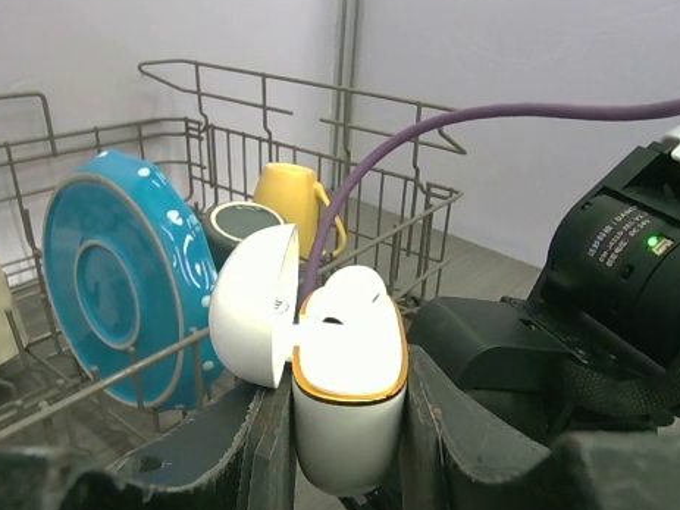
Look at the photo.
**Question:** I want to know how far point [332, 313] is from point [395, 459]. (in m) Format: JSON
**Answer:** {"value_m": 0.033}

**Question:** What is the depth value of point [585, 85]? (in m) Format: JSON
**Answer:** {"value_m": 0.747}

**Question:** Work out how far point [332, 313] is from the camera's viewpoint. (in m) Format: JSON
**Answer:** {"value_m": 0.122}

**Question:** When you look at this picture and think about how far things are from the camera, which would you say is nearer, point [128, 224] or point [395, 459]? Format: JSON
**Answer:** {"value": "point [395, 459]"}

**Question:** Please report the distance between the lens and point [149, 256]. (in m) Format: JSON
**Answer:** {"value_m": 0.365}

**Question:** Depth estimate for point [674, 178], please. (in m) Format: JSON
**Answer:** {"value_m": 0.221}

**Question:** Depth reading at point [184, 106]? (in m) Format: JSON
**Answer:** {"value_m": 0.806}

